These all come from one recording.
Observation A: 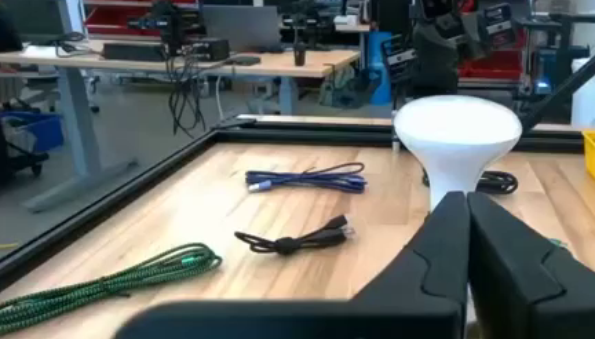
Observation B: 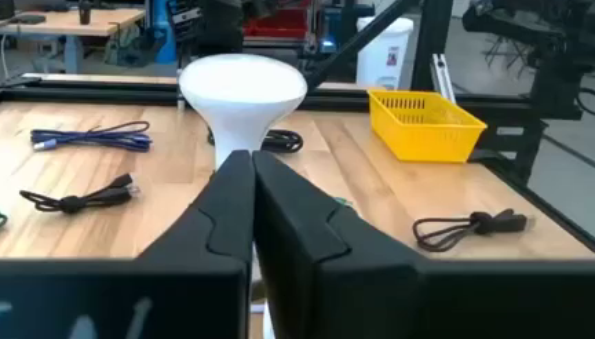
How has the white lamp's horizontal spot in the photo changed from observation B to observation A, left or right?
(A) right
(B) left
(A)

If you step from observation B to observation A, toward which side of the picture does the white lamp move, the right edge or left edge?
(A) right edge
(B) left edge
(A)

